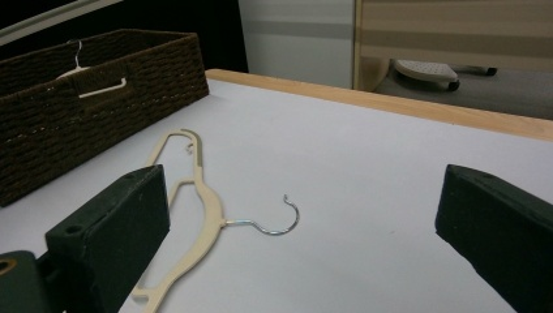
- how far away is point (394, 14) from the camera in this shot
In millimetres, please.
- Maybe 1289 millimetres.
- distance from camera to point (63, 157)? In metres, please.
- Around 0.398 metres.
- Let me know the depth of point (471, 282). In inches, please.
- It's 8.7 inches away.
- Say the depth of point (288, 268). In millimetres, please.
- 251 millimetres, roughly.
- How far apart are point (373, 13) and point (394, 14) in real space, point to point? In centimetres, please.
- ~9.7 centimetres
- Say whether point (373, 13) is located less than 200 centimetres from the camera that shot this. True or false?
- true
